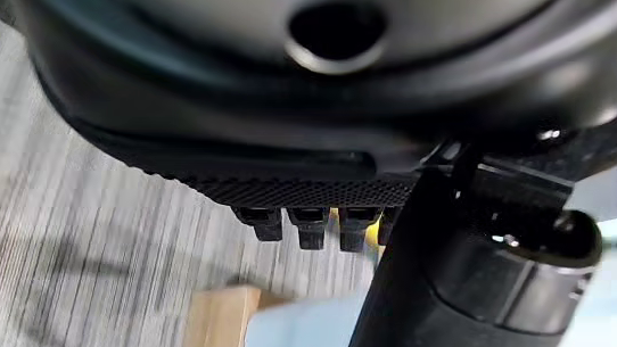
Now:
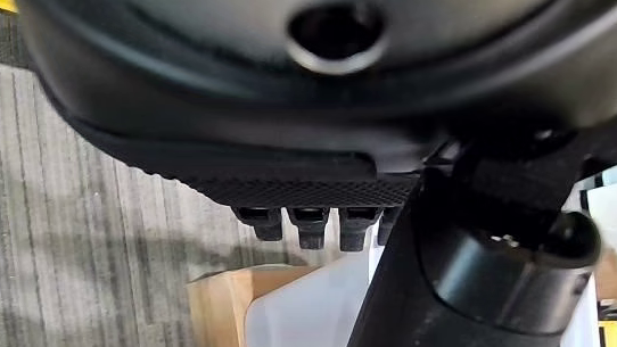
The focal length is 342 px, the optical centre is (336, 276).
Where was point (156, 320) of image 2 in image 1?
[161, 307]
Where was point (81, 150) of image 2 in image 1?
hidden
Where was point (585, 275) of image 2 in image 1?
on the gripper
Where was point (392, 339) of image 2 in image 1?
on the gripper
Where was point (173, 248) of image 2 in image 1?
[191, 257]
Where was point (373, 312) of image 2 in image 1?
on the gripper
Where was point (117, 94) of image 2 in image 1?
on the gripper
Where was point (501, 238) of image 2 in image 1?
on the gripper
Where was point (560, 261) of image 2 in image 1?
on the gripper
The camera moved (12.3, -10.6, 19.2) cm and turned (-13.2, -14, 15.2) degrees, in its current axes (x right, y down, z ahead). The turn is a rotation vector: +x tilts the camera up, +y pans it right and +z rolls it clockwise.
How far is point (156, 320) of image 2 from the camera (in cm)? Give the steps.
Match in image 1: (161, 307)
Lens distortion: small
Without the rotation = (161, 307) rotated by (13.2, 14, -15.2) degrees = (259, 260)
Disparity in x = 259 - 156 = 103 px
Pixels from centre = 259 - 336 = -77 px
Depth = (focal length × move right - pixels from centre × move ahead) / disparity = (342 × 12.3 - (-77) × 19.2) / 103 = (4206.6 - (-1478.4)) / 103 = 5685 / 103 = 55.2 cm
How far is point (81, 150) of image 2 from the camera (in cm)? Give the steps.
Match in image 1: hidden, so can't triangulate
Depth by eye ≈ 51.5 cm
